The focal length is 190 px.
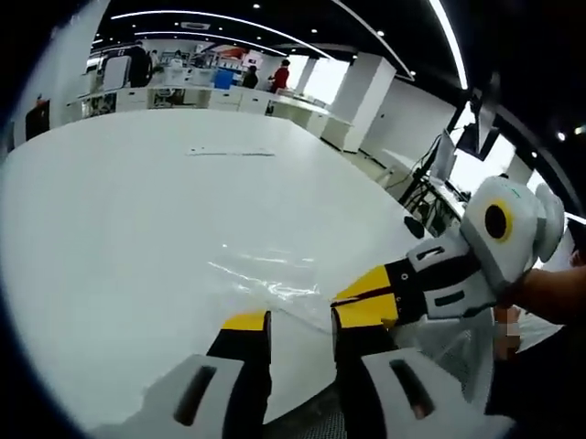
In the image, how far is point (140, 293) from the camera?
0.175 m

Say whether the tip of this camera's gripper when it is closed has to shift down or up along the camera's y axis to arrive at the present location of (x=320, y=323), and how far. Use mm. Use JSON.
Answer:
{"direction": "down", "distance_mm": 91}

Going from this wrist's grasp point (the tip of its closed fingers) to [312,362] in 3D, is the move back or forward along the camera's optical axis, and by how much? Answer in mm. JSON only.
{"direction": "forward", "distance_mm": 73}

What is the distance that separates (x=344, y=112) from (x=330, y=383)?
462.9cm

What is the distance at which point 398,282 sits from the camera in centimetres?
13.1

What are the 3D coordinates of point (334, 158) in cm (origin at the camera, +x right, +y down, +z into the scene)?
(16.4, -28.6, 84.7)

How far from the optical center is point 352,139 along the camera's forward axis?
159.42 inches

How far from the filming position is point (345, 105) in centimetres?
377.4

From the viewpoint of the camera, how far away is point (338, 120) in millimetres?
3197

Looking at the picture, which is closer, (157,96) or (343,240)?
(343,240)

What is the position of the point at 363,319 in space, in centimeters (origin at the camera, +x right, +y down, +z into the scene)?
(3.4, 5.2, 9.0)

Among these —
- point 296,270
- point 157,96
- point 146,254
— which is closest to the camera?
point 146,254

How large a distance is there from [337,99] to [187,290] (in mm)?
4863

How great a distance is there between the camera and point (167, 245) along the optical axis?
24.3cm

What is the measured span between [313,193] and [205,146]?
35.3cm

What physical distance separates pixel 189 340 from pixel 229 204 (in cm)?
26.1

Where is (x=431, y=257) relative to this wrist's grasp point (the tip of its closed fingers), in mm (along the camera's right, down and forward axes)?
(112, -21, 7)

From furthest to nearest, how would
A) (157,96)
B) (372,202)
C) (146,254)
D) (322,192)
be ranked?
(157,96) > (372,202) > (322,192) > (146,254)

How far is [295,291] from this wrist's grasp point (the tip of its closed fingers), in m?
0.158

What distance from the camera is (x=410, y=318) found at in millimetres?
108

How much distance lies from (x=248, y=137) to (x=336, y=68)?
18.287ft

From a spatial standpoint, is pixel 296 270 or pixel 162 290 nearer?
pixel 162 290

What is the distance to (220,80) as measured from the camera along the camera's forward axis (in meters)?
1.732

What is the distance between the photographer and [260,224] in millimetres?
354

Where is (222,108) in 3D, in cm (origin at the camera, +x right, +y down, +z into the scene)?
(-90.0, -133.6, 189.8)

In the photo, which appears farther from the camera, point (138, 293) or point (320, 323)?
point (320, 323)

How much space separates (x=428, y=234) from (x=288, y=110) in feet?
10.208
